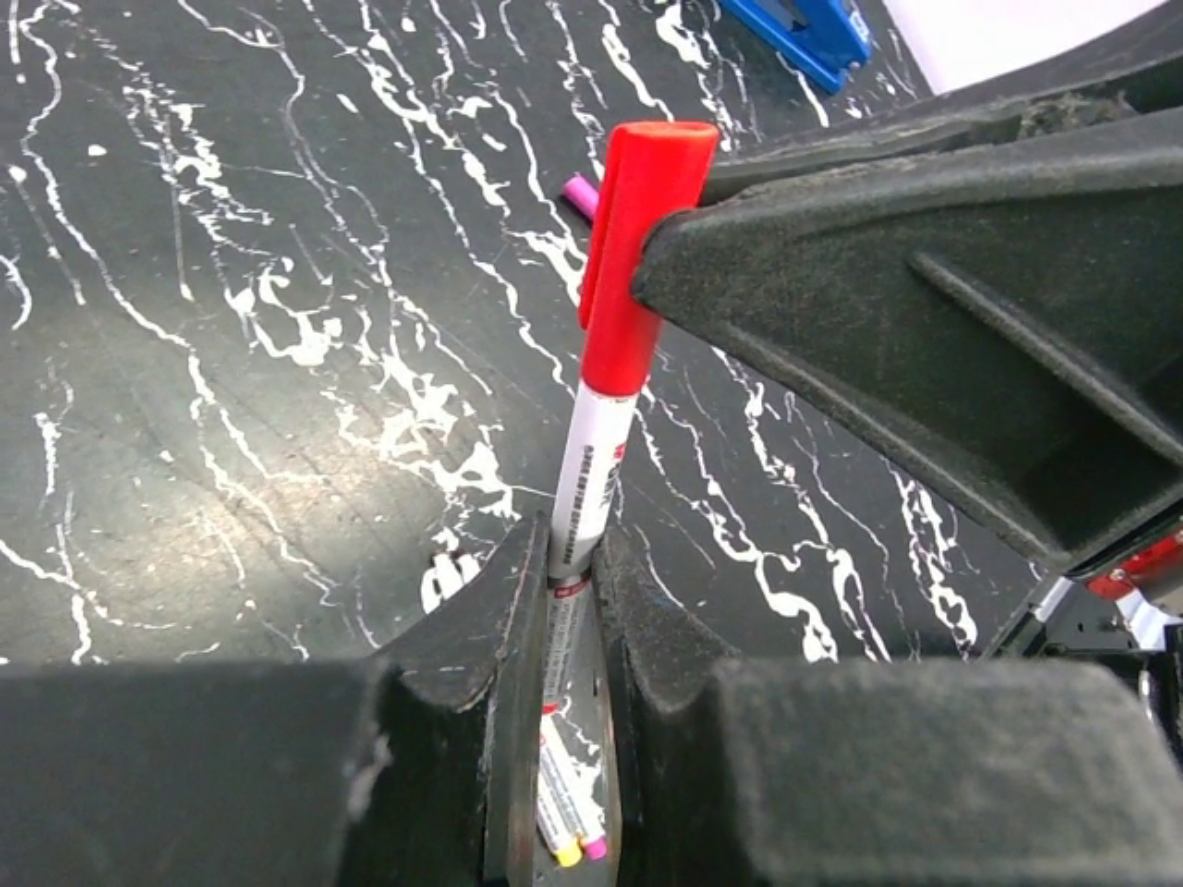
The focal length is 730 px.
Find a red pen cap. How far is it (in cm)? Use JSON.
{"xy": [658, 161], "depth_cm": 9.0}
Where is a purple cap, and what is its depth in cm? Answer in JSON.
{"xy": [581, 193], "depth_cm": 35.6}
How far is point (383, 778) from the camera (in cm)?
4.4
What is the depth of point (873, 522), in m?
0.410
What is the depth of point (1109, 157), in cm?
8.3
